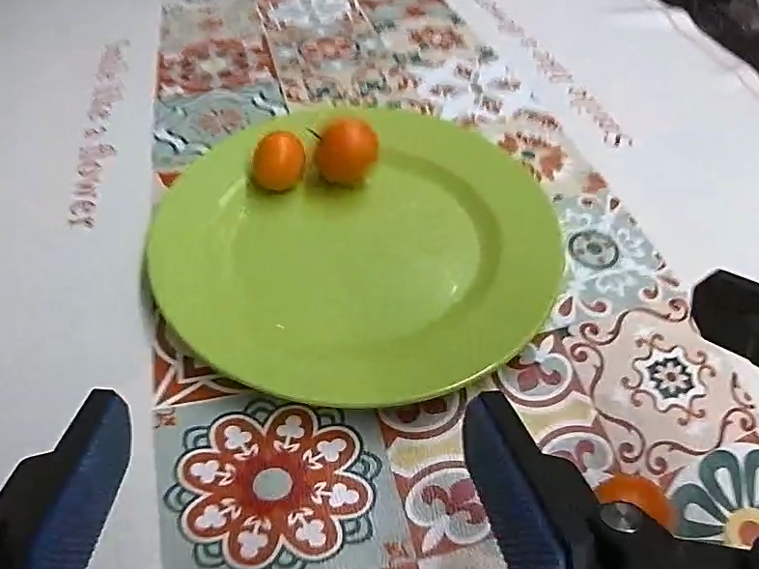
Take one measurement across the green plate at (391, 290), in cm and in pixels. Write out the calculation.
Physical size ≈ 21.4 cm
Edges: (147, 251), (562, 264)
Apparent size = √((562 - 147)² + (264 - 251)²) = 415 px
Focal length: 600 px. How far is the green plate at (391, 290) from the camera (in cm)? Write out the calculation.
Distance = focal length · physical size / apparent size = 600 · 21.4 / 415 = 30.9 cm
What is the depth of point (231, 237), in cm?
32.8
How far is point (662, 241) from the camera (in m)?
0.313
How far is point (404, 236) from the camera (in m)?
0.323
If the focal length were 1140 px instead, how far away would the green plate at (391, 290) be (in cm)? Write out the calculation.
Distance = focal length · physical size / apparent size = 1140 · 21.4 / 415 = 58.8 cm
